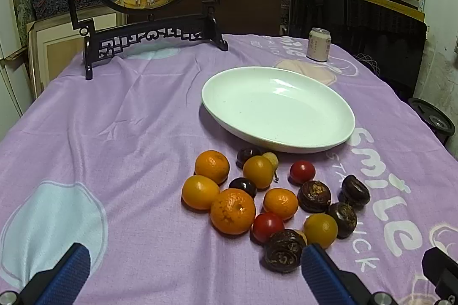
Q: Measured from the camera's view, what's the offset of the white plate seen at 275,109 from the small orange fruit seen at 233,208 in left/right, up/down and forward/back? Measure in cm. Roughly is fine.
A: right 10 cm / up 14 cm / forward 18 cm
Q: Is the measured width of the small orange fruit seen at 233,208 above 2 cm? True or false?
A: true
